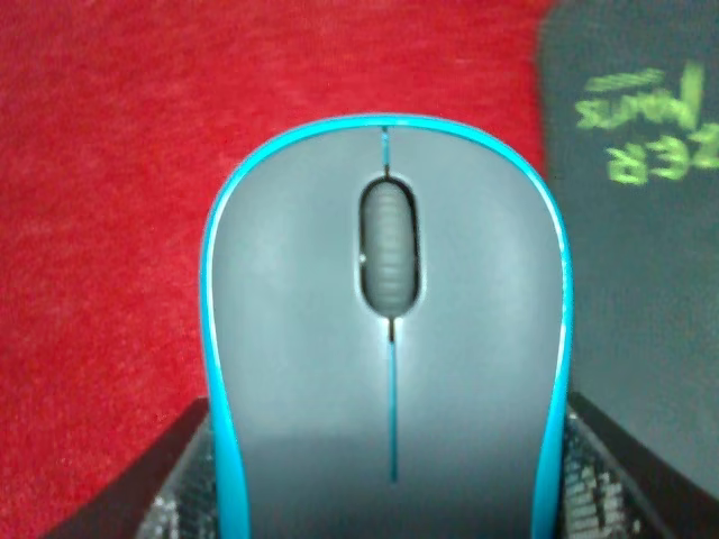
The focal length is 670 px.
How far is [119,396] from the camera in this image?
0.788 ft

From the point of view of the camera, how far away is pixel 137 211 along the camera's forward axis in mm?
232

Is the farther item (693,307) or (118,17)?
(693,307)

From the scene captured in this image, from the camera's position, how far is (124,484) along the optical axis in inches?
4.16

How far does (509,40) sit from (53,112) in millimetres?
155

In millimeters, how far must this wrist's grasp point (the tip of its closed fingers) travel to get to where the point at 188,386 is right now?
139

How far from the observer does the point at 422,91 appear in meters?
0.24

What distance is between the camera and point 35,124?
22.4 centimetres

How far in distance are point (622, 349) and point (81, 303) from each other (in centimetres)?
19.6

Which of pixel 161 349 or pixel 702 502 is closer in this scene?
pixel 702 502

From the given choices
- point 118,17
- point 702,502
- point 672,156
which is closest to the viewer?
point 702,502

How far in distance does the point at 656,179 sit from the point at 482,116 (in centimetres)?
6.8

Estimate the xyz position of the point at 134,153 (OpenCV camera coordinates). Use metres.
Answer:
(-0.075, -0.040, 0.228)

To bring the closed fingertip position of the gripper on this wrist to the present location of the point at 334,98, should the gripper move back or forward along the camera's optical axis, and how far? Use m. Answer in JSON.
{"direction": "forward", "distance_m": 0.113}

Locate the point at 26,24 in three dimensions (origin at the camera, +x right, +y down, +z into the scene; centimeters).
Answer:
(-10.6, -8.0, 21.9)

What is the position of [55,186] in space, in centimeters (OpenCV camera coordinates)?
(-10.0, -2.9, 22.7)

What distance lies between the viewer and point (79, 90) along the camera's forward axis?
0.22 meters

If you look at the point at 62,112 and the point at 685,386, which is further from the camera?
the point at 685,386

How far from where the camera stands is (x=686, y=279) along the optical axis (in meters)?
0.25

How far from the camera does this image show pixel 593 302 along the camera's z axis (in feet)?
0.82

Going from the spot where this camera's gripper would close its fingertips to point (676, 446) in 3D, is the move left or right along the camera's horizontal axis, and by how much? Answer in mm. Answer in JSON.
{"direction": "right", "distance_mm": 42}

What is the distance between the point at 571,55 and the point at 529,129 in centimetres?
2.9

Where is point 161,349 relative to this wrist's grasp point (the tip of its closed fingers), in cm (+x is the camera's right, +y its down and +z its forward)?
(-7.4, -0.4, 12.0)

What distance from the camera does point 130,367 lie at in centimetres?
24.0

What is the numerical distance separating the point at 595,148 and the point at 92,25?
17.6 centimetres

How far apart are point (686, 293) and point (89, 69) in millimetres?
224

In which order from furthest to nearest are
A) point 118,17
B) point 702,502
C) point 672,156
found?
point 672,156 → point 118,17 → point 702,502
